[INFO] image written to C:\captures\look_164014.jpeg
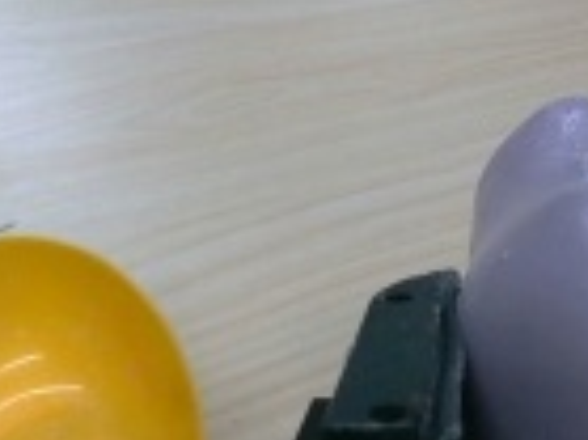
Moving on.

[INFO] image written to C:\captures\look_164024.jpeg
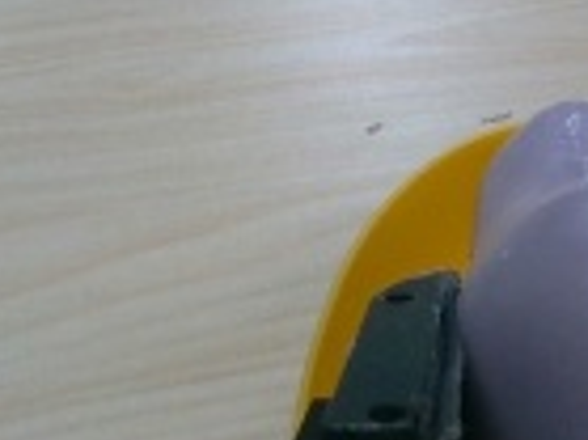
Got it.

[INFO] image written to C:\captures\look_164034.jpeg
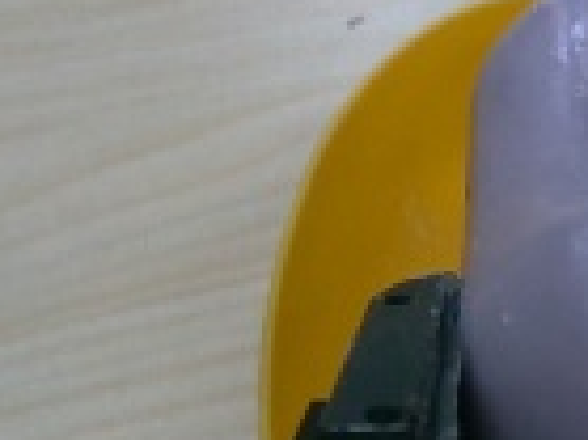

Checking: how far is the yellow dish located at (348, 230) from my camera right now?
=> I'd say 6.1 inches.
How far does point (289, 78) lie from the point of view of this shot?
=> Point (289, 78) sits about 9.4 inches away.
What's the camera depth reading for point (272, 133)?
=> Estimated at 8.9 inches.
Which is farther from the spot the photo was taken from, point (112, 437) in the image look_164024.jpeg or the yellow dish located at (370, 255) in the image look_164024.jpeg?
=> Point (112, 437) in the image look_164024.jpeg, by depth.
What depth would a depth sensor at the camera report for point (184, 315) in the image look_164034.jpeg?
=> It's about 7.9 inches away.
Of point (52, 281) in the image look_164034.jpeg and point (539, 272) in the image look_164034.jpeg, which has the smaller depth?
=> Point (539, 272) in the image look_164034.jpeg.
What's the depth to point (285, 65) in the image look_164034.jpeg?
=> 9.5 inches from the camera.
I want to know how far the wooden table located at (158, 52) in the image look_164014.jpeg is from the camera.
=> Depth: 16.0 inches.
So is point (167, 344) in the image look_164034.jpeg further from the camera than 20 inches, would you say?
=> no
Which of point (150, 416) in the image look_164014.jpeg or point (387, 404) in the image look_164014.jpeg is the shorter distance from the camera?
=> Point (387, 404) in the image look_164014.jpeg is in front.
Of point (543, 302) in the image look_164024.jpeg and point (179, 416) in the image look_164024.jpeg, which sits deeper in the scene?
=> It's point (179, 416) in the image look_164024.jpeg.
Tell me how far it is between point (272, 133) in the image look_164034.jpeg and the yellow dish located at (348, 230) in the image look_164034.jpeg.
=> I'd say 3.0 inches.
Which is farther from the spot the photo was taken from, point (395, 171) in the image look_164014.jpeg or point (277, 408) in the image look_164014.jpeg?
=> Farther: point (395, 171) in the image look_164014.jpeg
